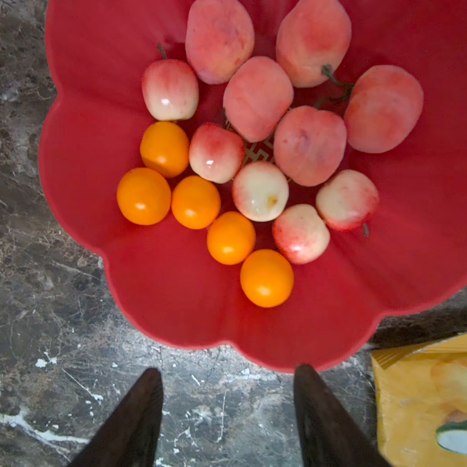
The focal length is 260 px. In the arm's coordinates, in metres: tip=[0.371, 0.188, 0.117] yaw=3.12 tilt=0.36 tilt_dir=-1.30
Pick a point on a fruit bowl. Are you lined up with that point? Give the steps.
Fruit bowl: at (441, 263)
Where the gripper would land: (242, 303)
Offset right in the picture ≈ 0.109 m
Offset up in the picture ≈ 0.030 m
Picture right, in the arm's axes = (cos(yaw), sin(yaw)) = (cos(3.12), sin(3.12)) = (-1.000, 0.022)
Picture up, in the arm's axes = (-sin(yaw), cos(yaw)) = (-0.022, -1.000)
Move = offset right * picture right + offset up * picture up = 0.109 * (-1.000, 0.022) + 0.030 * (-0.022, -1.000) = (-0.110, -0.028) m
Goal = tip + move = (0.371, 0.188) + (-0.110, -0.028) = (0.261, 0.160) m
Distance to move = sqrt((-0.110)^2 + (-0.028)^2) = 0.114 m
Lined up (within 0.02 m)? 0.114 >= 0.02, so no
